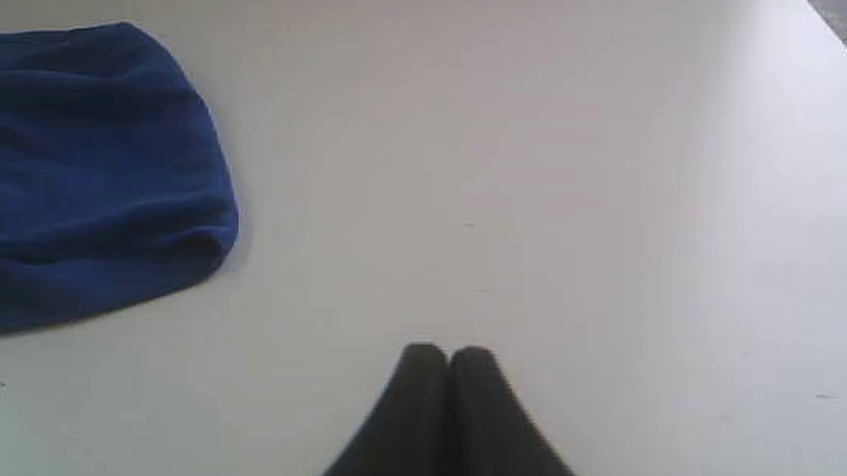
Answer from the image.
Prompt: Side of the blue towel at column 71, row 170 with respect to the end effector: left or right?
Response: Looks like left.

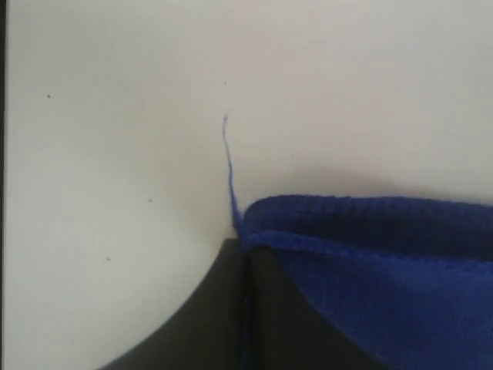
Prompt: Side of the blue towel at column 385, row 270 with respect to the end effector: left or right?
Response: Looks like right.

